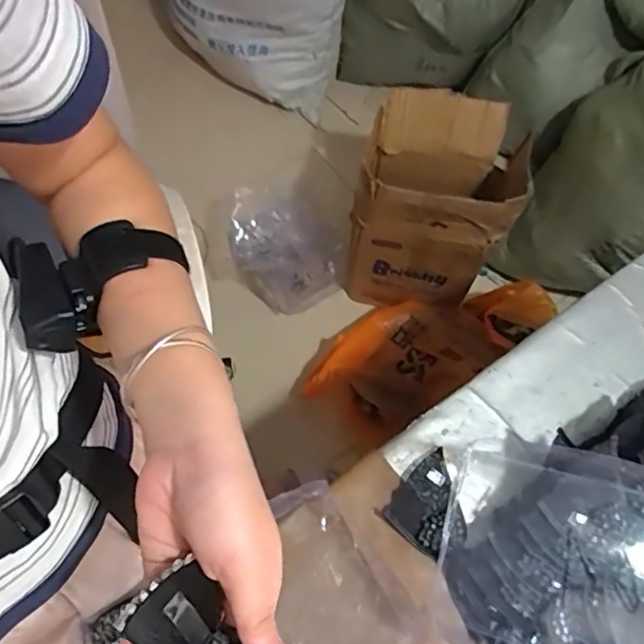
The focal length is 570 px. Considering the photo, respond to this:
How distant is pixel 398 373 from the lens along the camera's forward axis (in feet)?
4.33

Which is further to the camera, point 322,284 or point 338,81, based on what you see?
point 338,81

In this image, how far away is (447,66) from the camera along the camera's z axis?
5.686 ft

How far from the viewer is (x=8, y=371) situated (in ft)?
1.09

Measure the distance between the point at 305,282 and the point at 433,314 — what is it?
13.36 inches

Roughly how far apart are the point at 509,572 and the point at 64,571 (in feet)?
1.43

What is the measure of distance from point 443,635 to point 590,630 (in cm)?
14.2

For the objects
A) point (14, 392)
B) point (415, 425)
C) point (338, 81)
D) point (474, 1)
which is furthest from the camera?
point (338, 81)

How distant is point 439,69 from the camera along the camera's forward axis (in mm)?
1749

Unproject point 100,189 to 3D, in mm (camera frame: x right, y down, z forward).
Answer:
(-134, -78, 345)

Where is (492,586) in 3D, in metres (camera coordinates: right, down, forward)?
(0.175, 0.274, 0.569)

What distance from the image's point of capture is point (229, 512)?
25.3 cm

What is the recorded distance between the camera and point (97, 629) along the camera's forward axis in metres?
0.53

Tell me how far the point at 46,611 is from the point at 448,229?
1084 millimetres

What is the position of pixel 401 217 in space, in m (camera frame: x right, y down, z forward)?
(0.164, -0.212, 1.242)

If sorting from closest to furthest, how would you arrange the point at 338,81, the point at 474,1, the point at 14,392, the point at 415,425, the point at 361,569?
the point at 14,392
the point at 361,569
the point at 415,425
the point at 474,1
the point at 338,81

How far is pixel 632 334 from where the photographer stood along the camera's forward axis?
758mm

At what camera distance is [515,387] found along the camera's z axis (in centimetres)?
71.4

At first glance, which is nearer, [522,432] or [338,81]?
[522,432]

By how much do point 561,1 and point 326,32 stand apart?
594mm

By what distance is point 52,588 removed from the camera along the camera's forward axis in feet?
1.15

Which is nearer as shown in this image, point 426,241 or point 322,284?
point 426,241

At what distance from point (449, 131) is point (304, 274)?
0.47 metres
